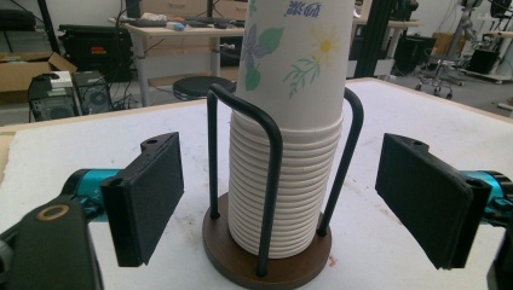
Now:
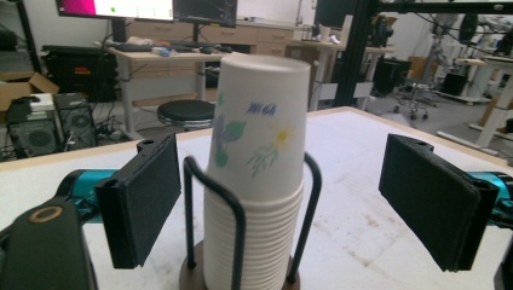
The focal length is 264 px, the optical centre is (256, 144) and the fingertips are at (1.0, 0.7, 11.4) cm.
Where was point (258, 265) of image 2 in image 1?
[291, 208]
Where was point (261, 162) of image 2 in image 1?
[301, 78]
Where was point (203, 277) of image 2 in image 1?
[228, 227]
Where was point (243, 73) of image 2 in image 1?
out of view
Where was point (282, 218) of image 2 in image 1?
[321, 151]
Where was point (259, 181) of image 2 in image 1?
[297, 103]
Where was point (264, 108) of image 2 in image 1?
[306, 7]
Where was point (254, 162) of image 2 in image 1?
[292, 79]
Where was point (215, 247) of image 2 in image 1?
[244, 188]
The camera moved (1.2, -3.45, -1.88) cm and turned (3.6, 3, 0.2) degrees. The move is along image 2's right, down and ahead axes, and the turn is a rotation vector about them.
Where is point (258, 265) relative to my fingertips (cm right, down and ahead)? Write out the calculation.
Match in image 1: (291, 208)
Lens distortion: small
Without the rotation = (291, 208) rotated by (-3.6, -3, -0.2) degrees = (278, 225)
Parallax in y = 225 - 265 = -40 px
Pixels from centre = 225 - 144 = 81 px
Depth = (focal length × move down - pixels from centre × move ahead) / parallax = (264 × (-3.45) - 81 × (-1.88)) / (-40) = (-910.8 - (-152.28)) / (-40) = -758.52 / (-40) = 19.0 cm
Right of the camera = (x - centre x) × depth / focal length = (258 - 256) × 19.0 / 264 = 0.1 cm
Down from the camera = (y - centre y) × depth / focal length = (265 - 144) × 19.0 / 264 = 8.7 cm
Offset = (right, down, depth) - fingertips = (0.1, 8.7, 19.0) - (1.0, 0.7, 11.4) = (-0.9, 8.0, 7.6) cm
Between the fingers? no
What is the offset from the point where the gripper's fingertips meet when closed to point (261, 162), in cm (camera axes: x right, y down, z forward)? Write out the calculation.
Match in image 1: (301, 78)
Lens distortion: small
Without the rotation = (301, 78) rotated by (-3.6, -3, -0.2) degrees = (286, 96)
Parallax in y = 96 - 162 = -66 px
Pixels from centre = 96 - 144 = -48 px
Depth = (focal length × move down - pixels from centre × move ahead) / parallax = (264 × (-3.45) - (-48) × (-1.88)) / (-66) = (-910.8 - 90.24) / (-66) = -1001.04 / (-66) = 15.2 cm
Right of the camera = (x - centre x) × depth / focal length = (261 - 256) × 15.2 / 264 = 0.3 cm
Down from the camera = (y - centre y) × depth / focal length = (162 - 144) × 15.2 / 264 = 1.0 cm
Offset = (right, down, depth) - fingertips = (0.3, 1.0, 15.2) - (1.0, 0.7, 11.4) = (-0.7, 0.3, 3.8) cm
Between the fingers? no
